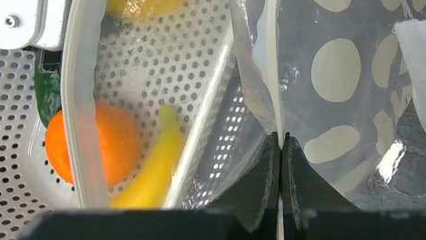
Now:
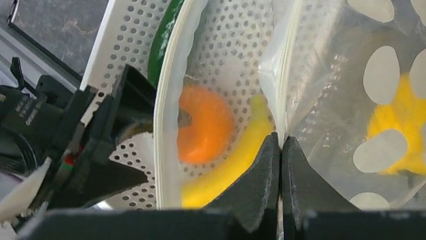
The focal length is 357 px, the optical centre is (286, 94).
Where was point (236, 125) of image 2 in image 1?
[145, 140]
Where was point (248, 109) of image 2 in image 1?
[157, 121]
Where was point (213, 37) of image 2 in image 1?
[111, 46]
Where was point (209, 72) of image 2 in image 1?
[110, 85]
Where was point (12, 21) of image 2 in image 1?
out of view
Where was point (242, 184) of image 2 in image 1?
on the gripper
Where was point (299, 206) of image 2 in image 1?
on the gripper
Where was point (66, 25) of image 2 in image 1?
out of view
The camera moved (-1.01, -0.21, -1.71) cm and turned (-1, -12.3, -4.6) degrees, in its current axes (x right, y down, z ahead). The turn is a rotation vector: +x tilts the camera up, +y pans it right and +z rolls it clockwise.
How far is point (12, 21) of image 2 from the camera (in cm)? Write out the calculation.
Match in image 1: out of view, so can't triangulate
Estimated depth ~ 59.9 cm
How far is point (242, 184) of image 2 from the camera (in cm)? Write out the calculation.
Match in image 1: it moves with the camera, so can't triangulate
Estimated depth ~ 9.3 cm
